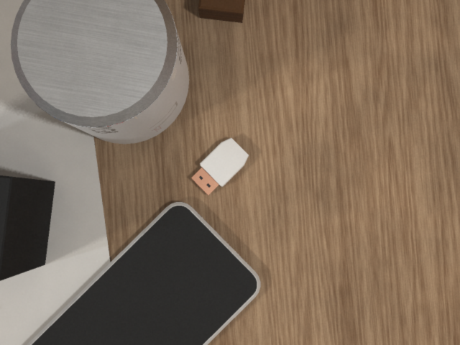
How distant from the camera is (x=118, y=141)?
1.365ft

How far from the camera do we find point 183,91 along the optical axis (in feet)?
1.349

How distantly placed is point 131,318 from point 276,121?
0.140 meters

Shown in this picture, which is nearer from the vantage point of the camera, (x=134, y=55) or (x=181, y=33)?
(x=134, y=55)

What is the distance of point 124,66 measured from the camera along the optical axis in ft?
1.091

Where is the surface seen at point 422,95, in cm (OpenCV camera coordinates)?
(11.3, -4.5, 44.4)

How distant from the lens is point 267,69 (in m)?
0.444

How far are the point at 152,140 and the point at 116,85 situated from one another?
11.2cm

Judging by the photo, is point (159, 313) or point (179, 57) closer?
point (179, 57)

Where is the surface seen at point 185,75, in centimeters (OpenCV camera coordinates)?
(-2.4, -5.2, 40.1)

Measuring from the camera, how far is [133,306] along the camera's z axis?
430mm

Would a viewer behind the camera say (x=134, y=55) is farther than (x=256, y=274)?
No

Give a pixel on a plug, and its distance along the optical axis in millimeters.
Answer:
(220,165), 433 millimeters

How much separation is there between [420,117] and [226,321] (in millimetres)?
163

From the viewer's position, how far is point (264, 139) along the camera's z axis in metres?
0.442

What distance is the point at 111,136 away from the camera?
15.06 inches

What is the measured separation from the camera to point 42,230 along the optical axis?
0.421 m

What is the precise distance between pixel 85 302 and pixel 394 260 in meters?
0.179
